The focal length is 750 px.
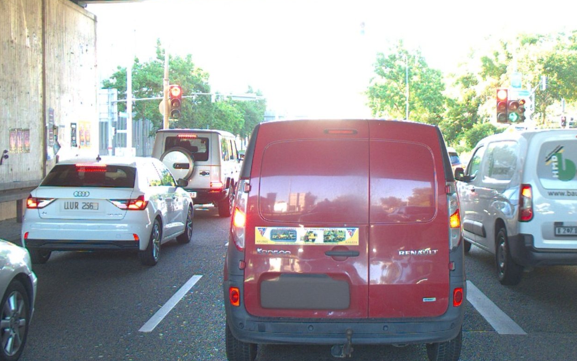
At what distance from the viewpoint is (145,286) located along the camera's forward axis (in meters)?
8.88

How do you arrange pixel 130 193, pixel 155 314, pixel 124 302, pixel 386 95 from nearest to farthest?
pixel 155 314, pixel 124 302, pixel 130 193, pixel 386 95

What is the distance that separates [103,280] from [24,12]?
27.8 feet

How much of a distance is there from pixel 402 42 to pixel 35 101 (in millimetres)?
62085

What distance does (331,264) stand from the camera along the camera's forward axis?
505cm

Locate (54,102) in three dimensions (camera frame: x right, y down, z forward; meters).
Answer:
(-5.27, -1.68, 17.38)

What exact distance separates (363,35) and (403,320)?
21.8 metres

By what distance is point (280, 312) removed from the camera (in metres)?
5.08

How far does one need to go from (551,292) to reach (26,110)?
11.5 metres

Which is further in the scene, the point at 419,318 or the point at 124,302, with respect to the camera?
the point at 124,302

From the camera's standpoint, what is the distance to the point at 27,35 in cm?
1578

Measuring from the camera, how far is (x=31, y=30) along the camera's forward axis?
52.8 feet

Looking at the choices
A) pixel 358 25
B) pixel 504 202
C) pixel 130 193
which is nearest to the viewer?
pixel 504 202

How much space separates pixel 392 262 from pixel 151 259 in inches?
225

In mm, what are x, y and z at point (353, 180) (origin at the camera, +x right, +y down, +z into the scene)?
(442, -3, 5049)

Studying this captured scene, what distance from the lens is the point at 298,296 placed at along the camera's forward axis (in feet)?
16.6

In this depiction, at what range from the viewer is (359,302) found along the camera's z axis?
5.06m

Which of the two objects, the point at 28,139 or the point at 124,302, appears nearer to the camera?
the point at 124,302

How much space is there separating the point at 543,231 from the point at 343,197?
3885 mm

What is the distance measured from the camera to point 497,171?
9.62 metres

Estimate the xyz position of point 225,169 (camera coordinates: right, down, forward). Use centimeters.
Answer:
(-143, -24, 1736)

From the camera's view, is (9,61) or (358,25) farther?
(358,25)

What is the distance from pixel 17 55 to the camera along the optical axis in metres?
15.3
